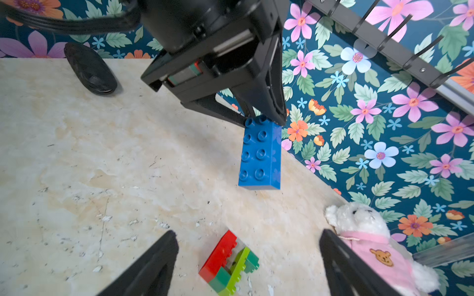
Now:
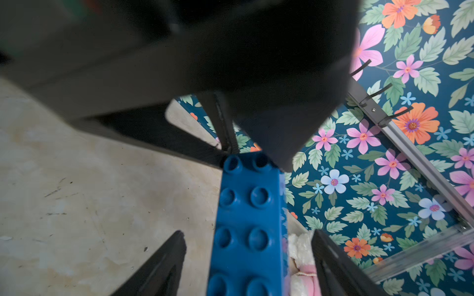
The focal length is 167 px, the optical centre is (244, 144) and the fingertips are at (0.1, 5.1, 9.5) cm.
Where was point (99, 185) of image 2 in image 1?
[176, 160]
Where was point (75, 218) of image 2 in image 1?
[166, 179]
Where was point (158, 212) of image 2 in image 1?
[214, 179]
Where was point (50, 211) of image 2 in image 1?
[153, 175]
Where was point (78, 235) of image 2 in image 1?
[169, 190]
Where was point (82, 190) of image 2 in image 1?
[166, 163]
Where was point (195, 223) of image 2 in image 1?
[241, 189]
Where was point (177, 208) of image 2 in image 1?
[227, 178]
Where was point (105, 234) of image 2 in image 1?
[183, 190]
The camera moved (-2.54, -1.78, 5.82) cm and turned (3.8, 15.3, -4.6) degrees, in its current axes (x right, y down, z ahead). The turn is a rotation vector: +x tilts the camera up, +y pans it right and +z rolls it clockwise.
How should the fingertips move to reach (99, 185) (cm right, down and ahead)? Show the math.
Same point in image 1: (176, 160)
Lens distortion: small, but non-square pixels can throw off triangulation
Depth ≈ 24.5 cm
Right of the camera ≈ -21.5 cm
Down from the camera ≈ 5.7 cm
Offset = (right, down, depth) - fingertips = (-21.5, 5.7, 24.5) - (0.1, 5.1, 9.5) = (-21.6, 0.6, 15.0) cm
Between the fingers? no
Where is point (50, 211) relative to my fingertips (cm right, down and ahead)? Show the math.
Same point in image 1: (153, 175)
Lens distortion: small
Corrected for the turn = (153, 175) rotated by (-3.8, -15.3, 4.6) degrees = (78, 184)
Parallax in x = 78 - 50 = 28 px
Pixels from centre = 78 - 244 = -166 px
Depth = (focal length × move right - pixels from centre × move ahead) / parallax = (167 × (-2.54) - (-166) × 5.82) / 28 = (-424.18 - (-966.12)) / 28 = 541.94 / 28 = 19.4 cm
Right of the camera ≈ -22.7 cm
Down from the camera ≈ 7.3 cm
Offset = (right, down, depth) - fingertips = (-22.7, 7.3, 19.4) - (0.1, 5.1, 9.5) = (-22.8, 2.2, 9.9) cm
Between the fingers? no
